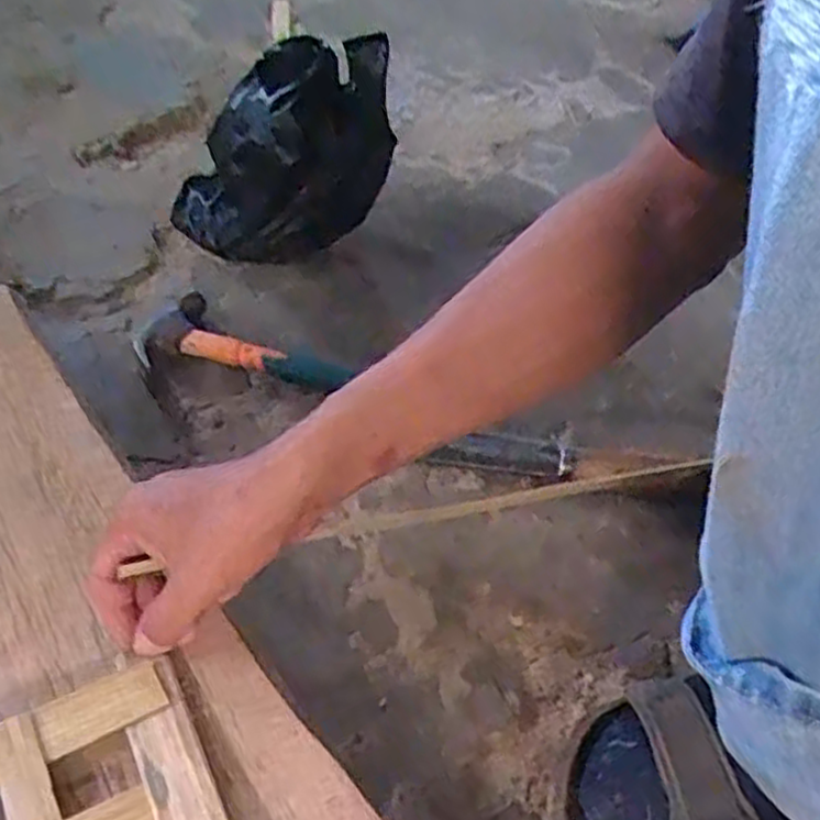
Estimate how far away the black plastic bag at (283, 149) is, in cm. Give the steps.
Edge pixels: (360, 35), (243, 262)
Actual span ≈ 23.3 cm
Span in the image = √((360 - 243)² + (262 - 35)²) = 255 px
Focal length ≈ 820 px
Depth = focal length × actual span / span in the image = 820 × 23.3 / 255 = 74.9 cm
